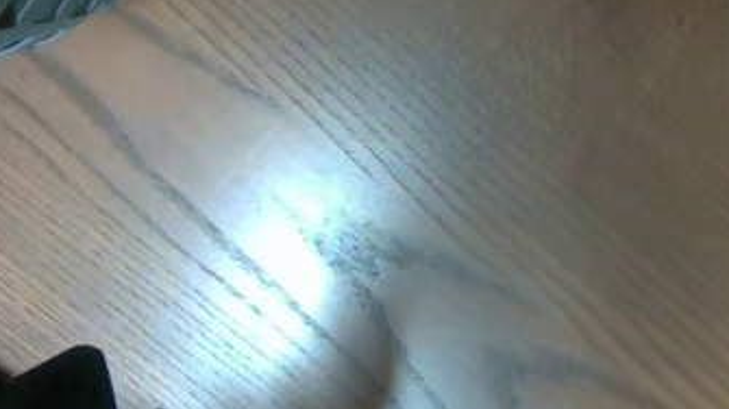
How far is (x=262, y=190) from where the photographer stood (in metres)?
0.342

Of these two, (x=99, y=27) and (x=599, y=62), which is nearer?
(x=599, y=62)

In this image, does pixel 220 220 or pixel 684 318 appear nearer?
pixel 684 318

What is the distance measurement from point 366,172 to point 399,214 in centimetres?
2.5

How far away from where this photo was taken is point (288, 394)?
0.370m

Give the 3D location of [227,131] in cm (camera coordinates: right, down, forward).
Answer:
(-6.3, -3.5, 33.7)

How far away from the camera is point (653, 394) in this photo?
0.332 m

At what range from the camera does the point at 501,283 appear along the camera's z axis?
332 mm

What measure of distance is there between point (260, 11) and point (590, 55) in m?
0.149

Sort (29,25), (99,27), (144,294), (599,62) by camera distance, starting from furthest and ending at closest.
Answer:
(144,294), (99,27), (599,62), (29,25)

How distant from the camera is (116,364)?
0.384 metres

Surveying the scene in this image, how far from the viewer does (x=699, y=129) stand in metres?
0.295

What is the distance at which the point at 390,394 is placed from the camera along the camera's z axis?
1.176 ft

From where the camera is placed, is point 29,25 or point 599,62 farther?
point 599,62

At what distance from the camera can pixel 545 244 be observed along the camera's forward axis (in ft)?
1.058

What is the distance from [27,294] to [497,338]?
9.35 inches

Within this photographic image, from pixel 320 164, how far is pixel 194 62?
74 mm

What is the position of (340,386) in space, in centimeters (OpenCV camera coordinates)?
(-1.0, 8.9, 36.3)

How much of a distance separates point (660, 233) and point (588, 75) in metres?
0.080

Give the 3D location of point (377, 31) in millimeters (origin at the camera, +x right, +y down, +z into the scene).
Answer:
(6, -77, 311)

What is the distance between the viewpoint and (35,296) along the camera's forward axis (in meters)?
0.382

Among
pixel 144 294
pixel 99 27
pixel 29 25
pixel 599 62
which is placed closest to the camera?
pixel 29 25
